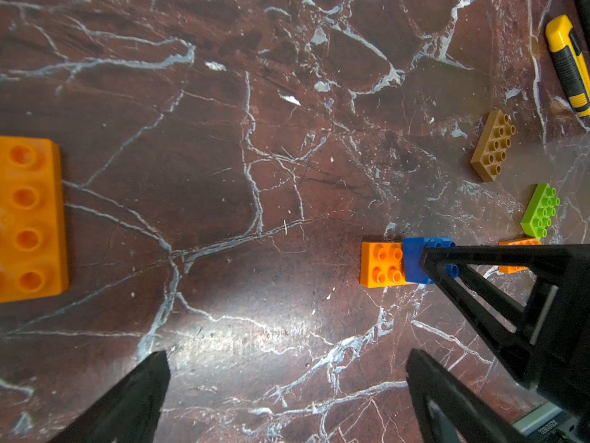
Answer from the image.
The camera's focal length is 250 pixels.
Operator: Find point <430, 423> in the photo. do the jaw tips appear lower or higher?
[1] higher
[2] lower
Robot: 1
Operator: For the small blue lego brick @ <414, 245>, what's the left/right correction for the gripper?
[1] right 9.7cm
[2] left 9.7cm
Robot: 1
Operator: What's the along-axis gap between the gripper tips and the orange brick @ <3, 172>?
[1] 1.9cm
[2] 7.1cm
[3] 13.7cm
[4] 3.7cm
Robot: 4
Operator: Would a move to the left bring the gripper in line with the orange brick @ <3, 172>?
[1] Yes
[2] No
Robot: 1
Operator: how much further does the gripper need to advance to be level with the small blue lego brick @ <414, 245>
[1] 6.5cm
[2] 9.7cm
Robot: 2
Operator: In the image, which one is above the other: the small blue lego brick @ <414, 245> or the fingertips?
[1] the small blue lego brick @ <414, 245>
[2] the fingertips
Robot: 1
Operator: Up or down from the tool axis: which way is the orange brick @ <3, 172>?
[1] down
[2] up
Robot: 2
